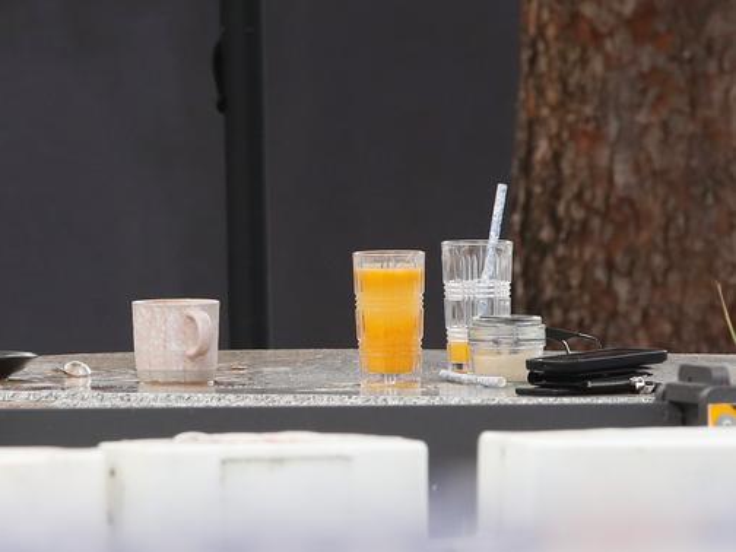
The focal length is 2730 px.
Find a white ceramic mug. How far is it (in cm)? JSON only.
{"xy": [175, 340], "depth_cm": 294.8}
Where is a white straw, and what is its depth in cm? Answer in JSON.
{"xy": [492, 244], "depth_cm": 304.6}
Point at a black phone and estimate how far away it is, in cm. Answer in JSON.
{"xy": [598, 361], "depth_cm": 274.7}
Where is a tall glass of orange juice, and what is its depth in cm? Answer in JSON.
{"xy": [390, 313], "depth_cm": 294.4}
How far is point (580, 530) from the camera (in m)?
1.988
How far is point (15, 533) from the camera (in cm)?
193.8
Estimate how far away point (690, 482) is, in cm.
200.3
